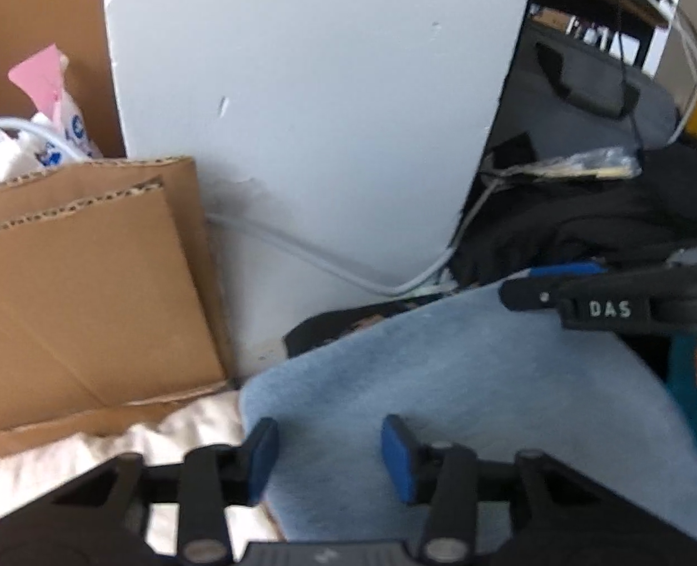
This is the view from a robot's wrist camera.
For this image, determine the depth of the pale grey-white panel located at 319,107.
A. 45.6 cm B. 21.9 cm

B

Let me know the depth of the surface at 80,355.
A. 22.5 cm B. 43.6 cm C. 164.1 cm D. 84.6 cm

A

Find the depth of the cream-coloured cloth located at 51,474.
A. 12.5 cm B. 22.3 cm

B

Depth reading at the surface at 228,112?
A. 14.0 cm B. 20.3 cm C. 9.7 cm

B

